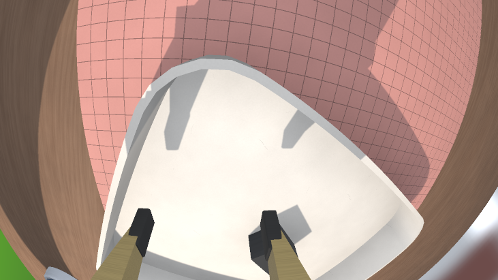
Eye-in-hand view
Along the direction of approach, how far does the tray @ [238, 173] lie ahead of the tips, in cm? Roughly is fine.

4 centimetres

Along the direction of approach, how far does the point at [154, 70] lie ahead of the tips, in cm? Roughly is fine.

4 centimetres

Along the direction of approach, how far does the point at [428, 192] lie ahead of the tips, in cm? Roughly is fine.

4 centimetres

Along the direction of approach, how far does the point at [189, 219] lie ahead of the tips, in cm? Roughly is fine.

3 centimetres

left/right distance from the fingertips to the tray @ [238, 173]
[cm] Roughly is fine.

2 centimetres to the right

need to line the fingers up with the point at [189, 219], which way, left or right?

Left

